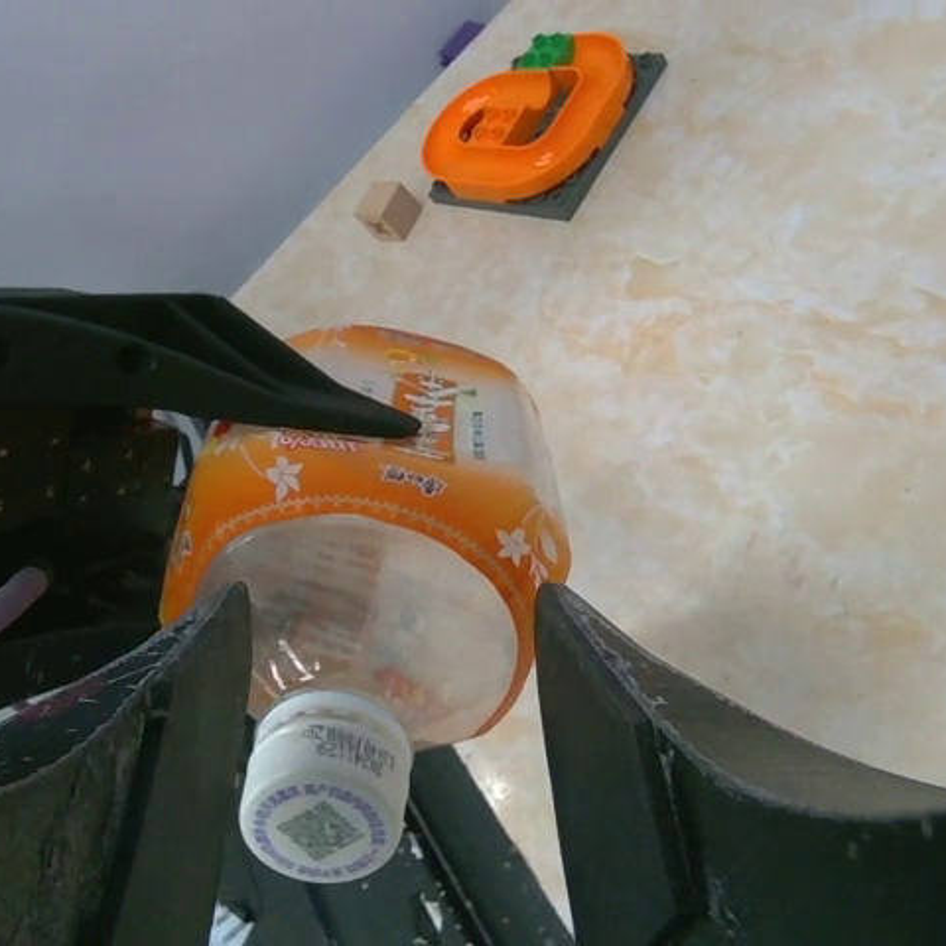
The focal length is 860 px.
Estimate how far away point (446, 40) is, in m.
0.746
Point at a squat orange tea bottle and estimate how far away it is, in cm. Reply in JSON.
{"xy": [389, 540], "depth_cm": 18.8}
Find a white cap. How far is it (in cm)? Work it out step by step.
Position in the image: (326, 793)
Edges: (310, 882), (342, 692)
Size in pixels = √((342 − 310)² + (882 − 692)²) = 193 px
Real size ≈ 3.5 cm
Depth = focal length × real size ÷ size in pixels = 860 × 3.5 ÷ 193 = 15.6 cm
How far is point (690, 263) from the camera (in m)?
0.464
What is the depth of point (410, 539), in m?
0.189
